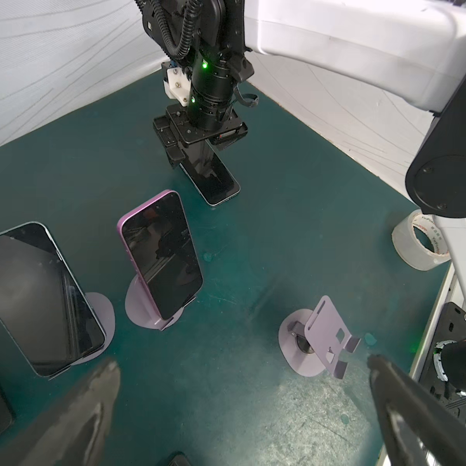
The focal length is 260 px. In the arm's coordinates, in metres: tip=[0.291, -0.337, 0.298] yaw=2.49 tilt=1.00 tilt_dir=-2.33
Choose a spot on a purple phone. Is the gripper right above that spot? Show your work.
Purple phone: pixel (161, 254)
Where the gripper would land: (202, 384)
Gap right in the picture ≈ -0.058 m
Gap up in the picture ≈ 0.113 m
Picture right, in the arm's axes = (cos(yaw), sin(yaw)) = (cos(2.49), sin(2.49)) = (-0.795, 0.606)
Picture up, in the arm's axes = (-sin(yaw), cos(yaw)) = (-0.606, -0.795)
Move = gap right × picture right + gap up × picture up = -0.058 × (-0.795, 0.606) + 0.113 × (-0.606, -0.795) = (-0.022, -0.125) m
Goal = tip + move = (0.291, -0.337) + (-0.022, -0.125) = (0.269, -0.462) m
Distance to move = √((-0.022)² + (-0.125)²) = 0.127 m
Lined up (within 0.02 m)? 0.127 ≥ 0.02, so no
